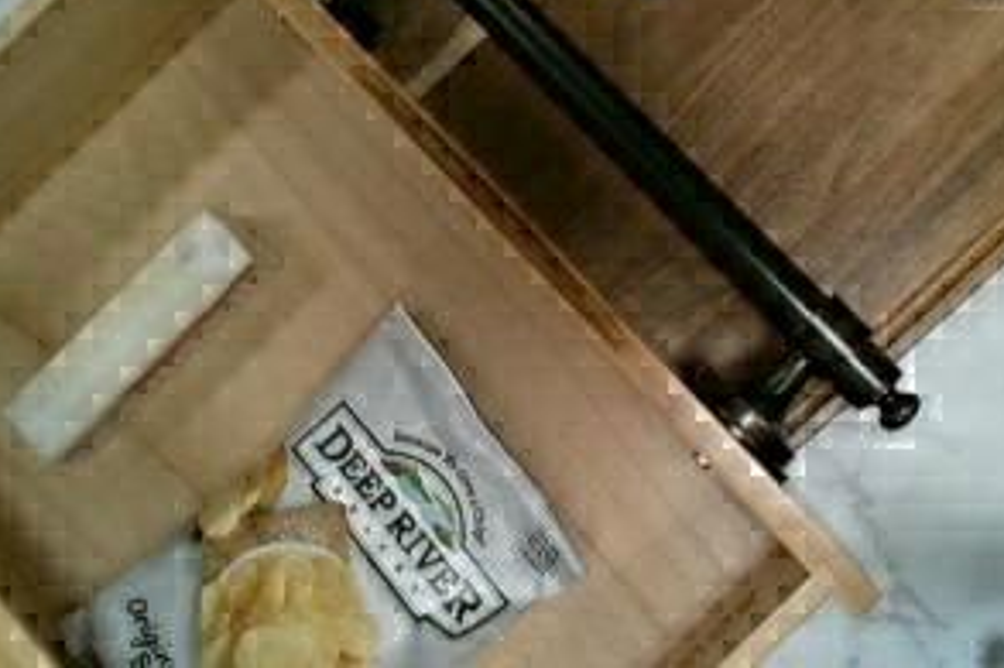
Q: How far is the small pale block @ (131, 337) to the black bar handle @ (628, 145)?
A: 21.3 cm
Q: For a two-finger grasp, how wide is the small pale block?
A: 3.0 cm
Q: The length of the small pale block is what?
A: 11.5 cm
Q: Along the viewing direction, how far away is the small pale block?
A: 42.0 cm
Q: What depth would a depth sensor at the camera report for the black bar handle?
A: 38.4 cm
